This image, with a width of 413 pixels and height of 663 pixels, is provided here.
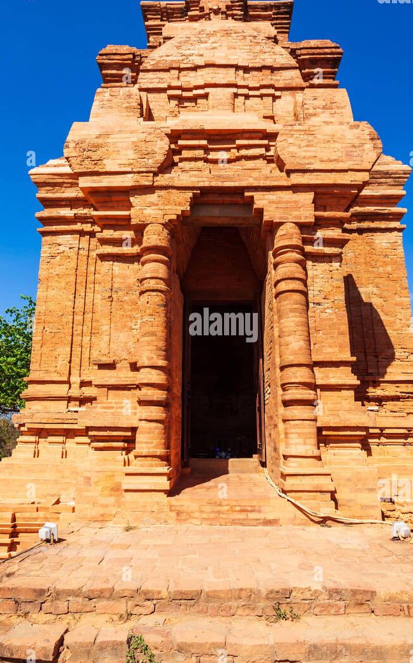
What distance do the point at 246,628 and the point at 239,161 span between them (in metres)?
8.43

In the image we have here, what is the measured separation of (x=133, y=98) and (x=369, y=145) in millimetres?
5510

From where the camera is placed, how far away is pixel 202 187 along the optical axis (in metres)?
8.65

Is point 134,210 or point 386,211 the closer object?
point 134,210

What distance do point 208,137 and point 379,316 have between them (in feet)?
22.0

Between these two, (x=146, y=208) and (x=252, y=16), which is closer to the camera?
(x=146, y=208)

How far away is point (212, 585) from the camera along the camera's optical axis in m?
3.93

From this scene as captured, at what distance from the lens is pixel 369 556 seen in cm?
485

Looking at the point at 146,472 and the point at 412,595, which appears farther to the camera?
the point at 146,472

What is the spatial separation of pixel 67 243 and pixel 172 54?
21.0 feet

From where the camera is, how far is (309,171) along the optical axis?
8.47 m

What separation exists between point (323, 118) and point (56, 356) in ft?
29.7

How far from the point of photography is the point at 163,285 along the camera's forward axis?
26.5 ft

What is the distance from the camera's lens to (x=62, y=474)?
28.5 ft

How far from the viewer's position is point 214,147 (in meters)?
8.92

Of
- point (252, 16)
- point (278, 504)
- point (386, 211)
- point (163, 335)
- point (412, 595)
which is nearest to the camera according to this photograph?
point (412, 595)

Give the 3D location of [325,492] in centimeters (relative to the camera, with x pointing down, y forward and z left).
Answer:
(281, 659, -209)

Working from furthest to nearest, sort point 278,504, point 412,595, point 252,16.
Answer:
point 252,16
point 278,504
point 412,595

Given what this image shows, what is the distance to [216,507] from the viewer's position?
6.70 metres

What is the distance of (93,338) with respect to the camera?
10572 mm

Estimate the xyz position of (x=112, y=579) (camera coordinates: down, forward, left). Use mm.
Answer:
(2711, 4166, 1031)

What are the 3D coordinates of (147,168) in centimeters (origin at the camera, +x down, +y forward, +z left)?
(-345, 863, 124)

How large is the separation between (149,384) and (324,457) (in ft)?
11.9
